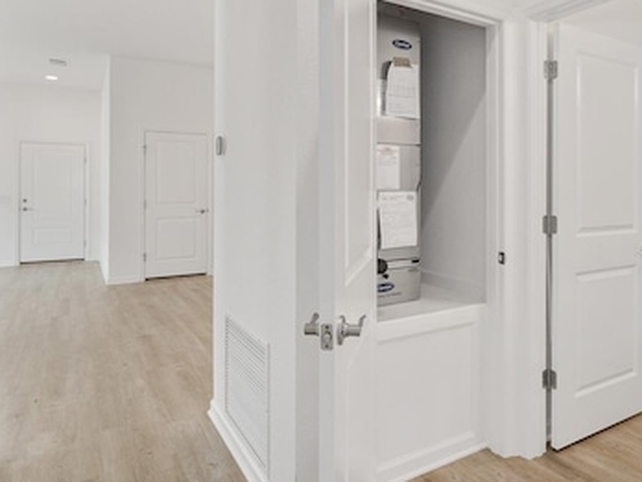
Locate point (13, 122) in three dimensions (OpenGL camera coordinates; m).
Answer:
(-4.68, 1.90, -8.47)

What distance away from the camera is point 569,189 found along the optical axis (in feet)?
7.22

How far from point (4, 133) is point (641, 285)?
29.6 feet

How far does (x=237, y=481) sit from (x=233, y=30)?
202cm

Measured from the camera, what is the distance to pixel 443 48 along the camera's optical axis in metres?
2.51

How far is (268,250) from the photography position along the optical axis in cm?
196

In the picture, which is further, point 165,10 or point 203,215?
point 203,215

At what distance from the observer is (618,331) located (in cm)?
246

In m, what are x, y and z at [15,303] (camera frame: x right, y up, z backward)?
(-3.11, -0.61, -5.87)

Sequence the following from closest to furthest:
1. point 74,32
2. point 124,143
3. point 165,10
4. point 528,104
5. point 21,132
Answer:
point 528,104 → point 165,10 → point 74,32 → point 124,143 → point 21,132

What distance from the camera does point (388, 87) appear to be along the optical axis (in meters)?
2.03

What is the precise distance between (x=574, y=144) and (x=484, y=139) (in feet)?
1.44

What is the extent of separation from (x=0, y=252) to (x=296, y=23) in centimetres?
853

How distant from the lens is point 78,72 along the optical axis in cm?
779

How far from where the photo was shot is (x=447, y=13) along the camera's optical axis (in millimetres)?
1969

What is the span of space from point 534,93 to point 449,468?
1.69 m

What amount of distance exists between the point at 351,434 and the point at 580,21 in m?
2.26

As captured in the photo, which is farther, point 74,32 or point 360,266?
point 74,32

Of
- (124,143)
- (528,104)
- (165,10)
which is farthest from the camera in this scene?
(124,143)

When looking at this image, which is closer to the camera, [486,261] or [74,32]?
[486,261]

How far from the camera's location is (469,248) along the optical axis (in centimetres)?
243

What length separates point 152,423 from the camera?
9.46ft

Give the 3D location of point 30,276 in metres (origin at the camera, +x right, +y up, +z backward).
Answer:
(-3.92, -0.43, -7.70)
